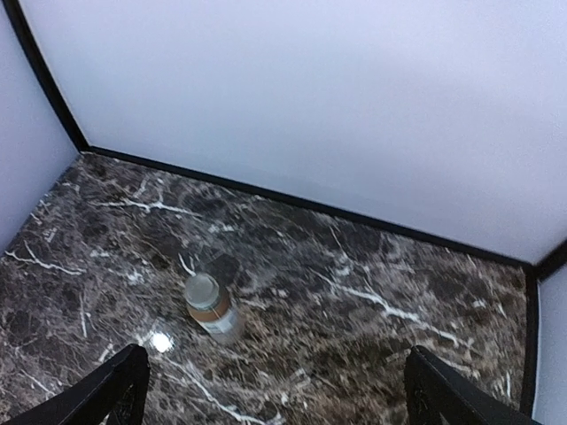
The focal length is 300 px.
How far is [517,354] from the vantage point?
1.190 ft

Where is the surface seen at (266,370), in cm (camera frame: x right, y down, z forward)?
(-1.3, 22.6, 39.7)

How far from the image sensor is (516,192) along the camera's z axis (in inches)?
14.92

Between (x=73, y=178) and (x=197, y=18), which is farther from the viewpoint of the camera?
(x=73, y=178)

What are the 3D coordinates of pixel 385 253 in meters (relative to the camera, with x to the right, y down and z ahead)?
(0.192, 0.070, 0.500)

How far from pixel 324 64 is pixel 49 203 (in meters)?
0.695

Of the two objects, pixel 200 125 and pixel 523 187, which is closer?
pixel 523 187

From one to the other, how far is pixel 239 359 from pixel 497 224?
0.493m

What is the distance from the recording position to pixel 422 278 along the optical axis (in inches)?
18.38

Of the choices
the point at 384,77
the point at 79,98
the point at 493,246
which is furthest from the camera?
the point at 79,98

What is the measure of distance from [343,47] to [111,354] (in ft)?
1.857

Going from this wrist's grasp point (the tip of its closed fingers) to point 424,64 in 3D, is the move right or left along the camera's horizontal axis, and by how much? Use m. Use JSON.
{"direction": "right", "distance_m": 0.181}

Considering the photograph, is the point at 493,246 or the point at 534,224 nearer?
the point at 534,224

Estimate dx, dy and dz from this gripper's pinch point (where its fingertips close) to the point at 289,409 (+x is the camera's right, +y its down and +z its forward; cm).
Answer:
(1.9, 22.1, 26.8)

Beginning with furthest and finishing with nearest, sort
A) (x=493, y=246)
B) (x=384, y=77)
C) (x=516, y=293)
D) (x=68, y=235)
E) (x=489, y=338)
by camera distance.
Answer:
(x=68, y=235), (x=493, y=246), (x=516, y=293), (x=489, y=338), (x=384, y=77)

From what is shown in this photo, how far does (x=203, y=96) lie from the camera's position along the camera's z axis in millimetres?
479

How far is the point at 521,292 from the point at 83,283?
82.6 cm

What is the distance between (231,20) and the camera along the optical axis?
0.353 metres

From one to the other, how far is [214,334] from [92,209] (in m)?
0.428

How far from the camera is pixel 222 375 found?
394 millimetres

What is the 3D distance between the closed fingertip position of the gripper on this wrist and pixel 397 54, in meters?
0.360

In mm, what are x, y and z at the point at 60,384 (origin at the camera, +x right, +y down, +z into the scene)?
(-365, 292, 369)

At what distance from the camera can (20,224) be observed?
0.605m

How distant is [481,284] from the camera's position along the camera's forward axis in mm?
447

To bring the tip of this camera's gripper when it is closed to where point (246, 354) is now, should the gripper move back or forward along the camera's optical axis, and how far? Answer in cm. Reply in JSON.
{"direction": "forward", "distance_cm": 31.8}

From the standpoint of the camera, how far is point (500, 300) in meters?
0.425

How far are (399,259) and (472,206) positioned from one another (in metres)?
0.161
